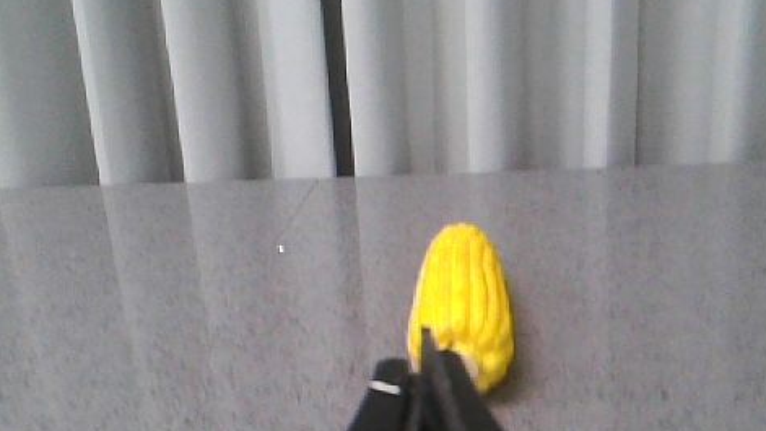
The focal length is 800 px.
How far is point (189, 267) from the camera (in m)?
0.570
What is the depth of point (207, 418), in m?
0.375
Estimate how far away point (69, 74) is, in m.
0.799
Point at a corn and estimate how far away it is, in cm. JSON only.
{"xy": [462, 301], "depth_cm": 38.3}
